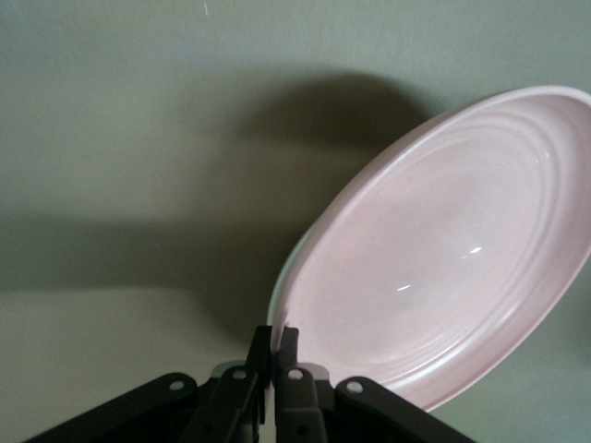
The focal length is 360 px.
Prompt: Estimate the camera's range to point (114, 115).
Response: 16.3 cm

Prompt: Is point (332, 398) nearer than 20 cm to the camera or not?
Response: yep

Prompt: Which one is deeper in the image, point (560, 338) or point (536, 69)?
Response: point (560, 338)

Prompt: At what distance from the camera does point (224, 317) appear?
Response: 22.9 cm

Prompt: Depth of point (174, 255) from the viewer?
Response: 20.0 cm

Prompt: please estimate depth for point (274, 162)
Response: 19.3 cm

